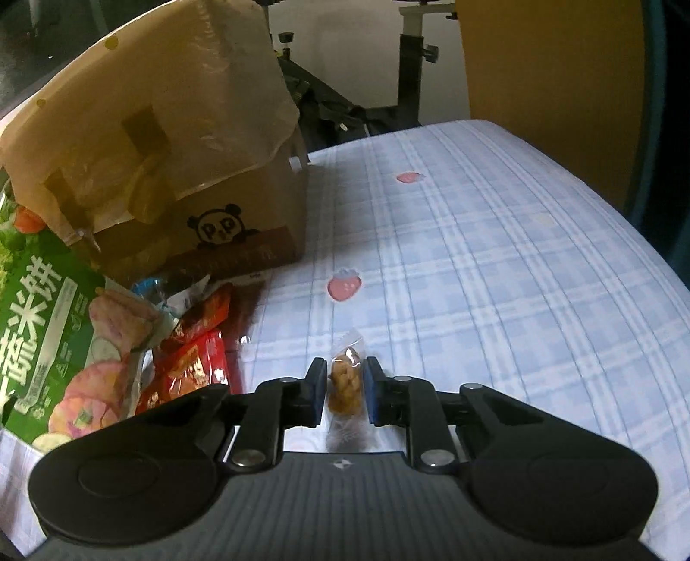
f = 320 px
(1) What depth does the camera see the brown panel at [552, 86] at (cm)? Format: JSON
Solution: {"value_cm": 34.6}
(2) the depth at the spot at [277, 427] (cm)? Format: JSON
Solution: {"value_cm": 6.8}
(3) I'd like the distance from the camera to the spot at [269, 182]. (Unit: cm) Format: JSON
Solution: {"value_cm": 21.5}
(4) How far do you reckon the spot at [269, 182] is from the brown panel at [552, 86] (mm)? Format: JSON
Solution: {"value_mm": 457}
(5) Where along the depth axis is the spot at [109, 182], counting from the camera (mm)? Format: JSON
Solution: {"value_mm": 191}
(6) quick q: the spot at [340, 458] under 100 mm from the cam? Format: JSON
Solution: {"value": true}
